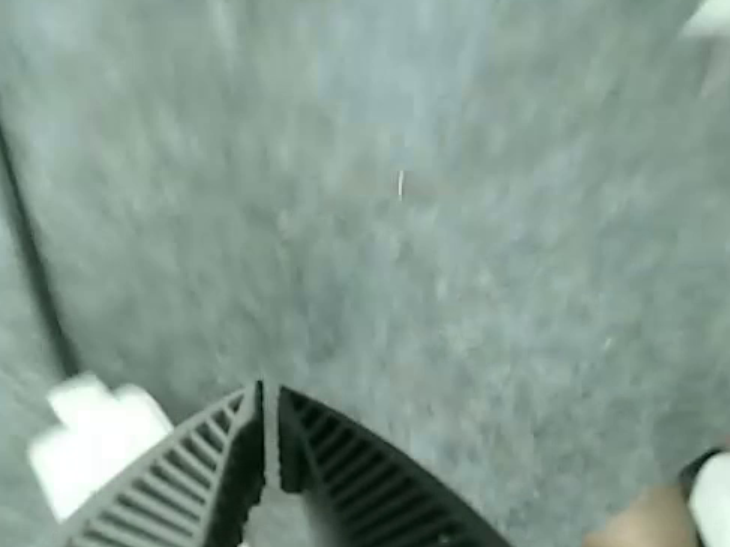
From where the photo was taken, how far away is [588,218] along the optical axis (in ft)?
0.687

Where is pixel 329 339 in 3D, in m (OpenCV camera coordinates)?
(-0.010, 0.018, 0.182)

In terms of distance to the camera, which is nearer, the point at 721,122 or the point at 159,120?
the point at 159,120

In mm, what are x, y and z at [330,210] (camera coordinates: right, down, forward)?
(-10, -17, 186)

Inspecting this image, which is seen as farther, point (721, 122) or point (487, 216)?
point (721, 122)

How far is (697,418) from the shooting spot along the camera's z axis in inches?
8.28

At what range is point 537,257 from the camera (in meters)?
0.203

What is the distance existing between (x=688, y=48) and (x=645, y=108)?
1.10 inches

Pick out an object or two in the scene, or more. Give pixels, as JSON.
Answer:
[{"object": "black cable", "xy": [8, 186]}]

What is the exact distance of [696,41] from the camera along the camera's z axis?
0.229 m

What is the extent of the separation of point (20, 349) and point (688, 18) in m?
0.225

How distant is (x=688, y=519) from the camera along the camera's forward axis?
0.671ft

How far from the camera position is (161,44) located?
0.178 meters

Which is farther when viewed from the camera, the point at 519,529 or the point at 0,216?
the point at 519,529

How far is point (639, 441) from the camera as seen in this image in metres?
0.203

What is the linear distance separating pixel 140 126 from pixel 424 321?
9.2 cm

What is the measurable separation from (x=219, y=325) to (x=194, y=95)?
6.1 cm

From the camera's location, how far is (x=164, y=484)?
0.091m
